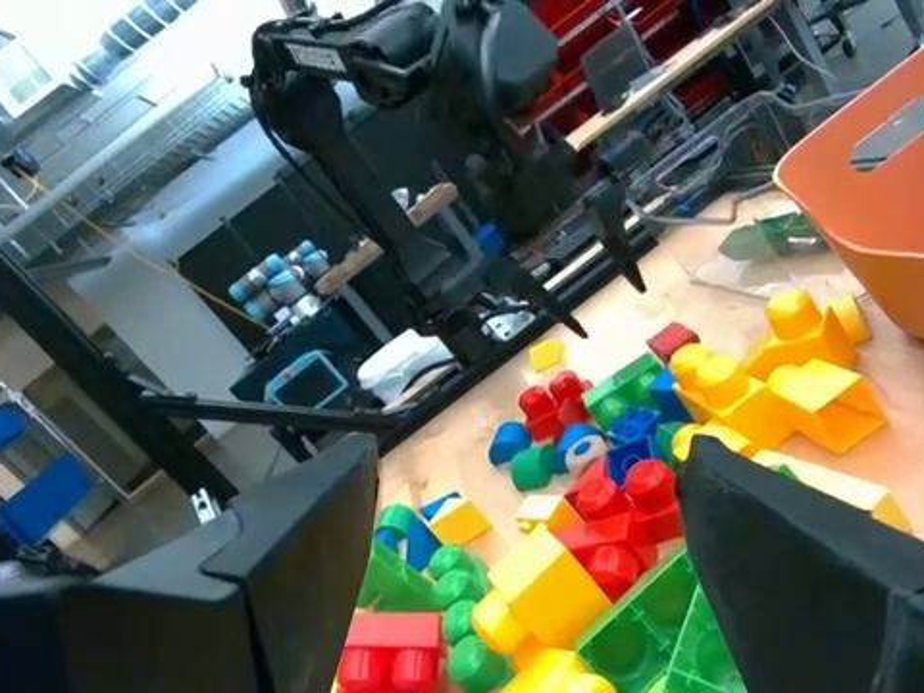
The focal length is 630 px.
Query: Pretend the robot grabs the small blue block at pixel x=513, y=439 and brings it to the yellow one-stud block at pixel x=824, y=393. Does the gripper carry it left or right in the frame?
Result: right
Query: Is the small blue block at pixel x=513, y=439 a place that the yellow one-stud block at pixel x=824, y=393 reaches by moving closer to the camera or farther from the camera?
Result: farther
